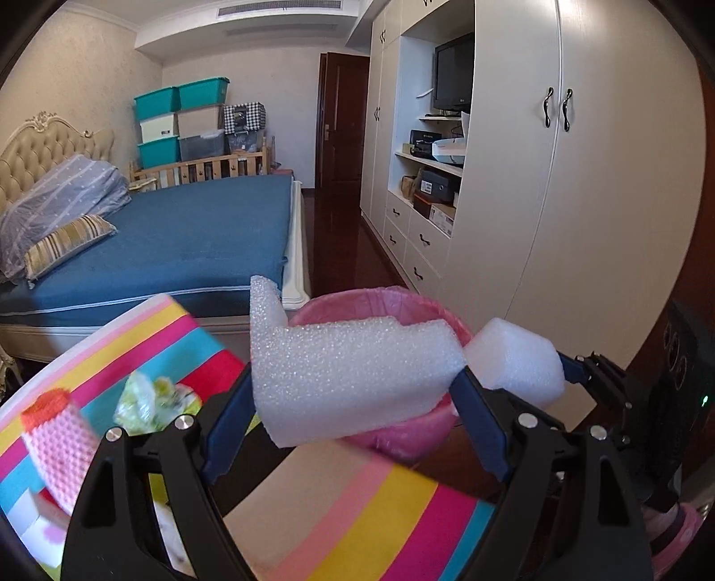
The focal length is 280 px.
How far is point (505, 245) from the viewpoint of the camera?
808mm

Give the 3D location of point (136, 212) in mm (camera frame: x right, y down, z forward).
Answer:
(-1352, -504, 1233)

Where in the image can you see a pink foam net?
(63,447)

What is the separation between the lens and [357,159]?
3431mm

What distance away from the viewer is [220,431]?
0.07 m

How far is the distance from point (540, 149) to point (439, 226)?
0.71 m

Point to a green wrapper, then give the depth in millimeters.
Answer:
(148, 402), 166 millimeters

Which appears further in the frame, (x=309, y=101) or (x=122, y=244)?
(x=309, y=101)

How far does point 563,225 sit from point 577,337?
29.1 centimetres

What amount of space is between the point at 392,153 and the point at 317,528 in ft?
6.82

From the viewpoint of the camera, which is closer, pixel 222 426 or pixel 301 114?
pixel 222 426

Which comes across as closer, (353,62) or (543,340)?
(543,340)

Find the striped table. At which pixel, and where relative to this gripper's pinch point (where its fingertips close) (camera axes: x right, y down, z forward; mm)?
(358,519), offset (1, 147, 37)

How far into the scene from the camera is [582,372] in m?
0.15

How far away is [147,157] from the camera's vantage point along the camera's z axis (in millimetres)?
2249

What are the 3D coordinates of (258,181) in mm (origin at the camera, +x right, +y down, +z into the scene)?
(-707, -812, 1776)

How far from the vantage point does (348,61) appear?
2.64 meters

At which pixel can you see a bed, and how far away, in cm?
[179, 242], 86.2 cm

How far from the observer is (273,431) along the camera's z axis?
91 mm

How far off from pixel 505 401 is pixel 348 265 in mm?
2038

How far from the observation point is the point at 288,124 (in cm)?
315.6

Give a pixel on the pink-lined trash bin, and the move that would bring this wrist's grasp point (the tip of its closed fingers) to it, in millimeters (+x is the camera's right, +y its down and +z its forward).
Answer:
(402, 440), offset (43, 101, 96)
